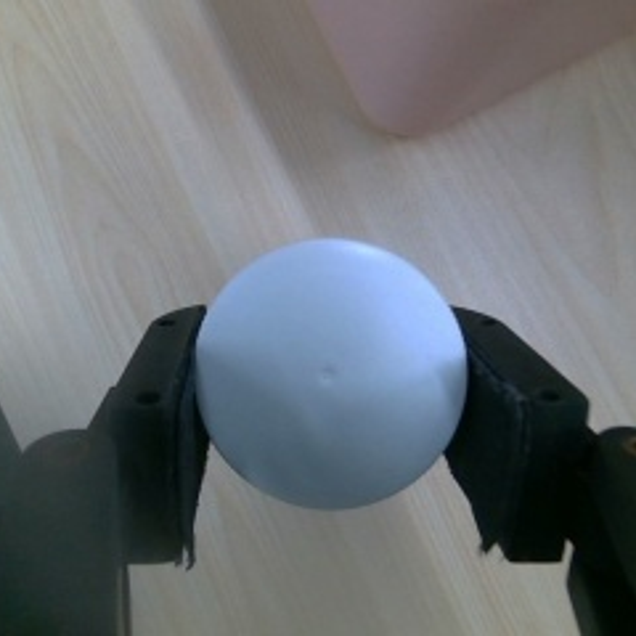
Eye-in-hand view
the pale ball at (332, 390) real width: 4.0 centimeters
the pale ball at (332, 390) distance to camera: 8.1 centimeters
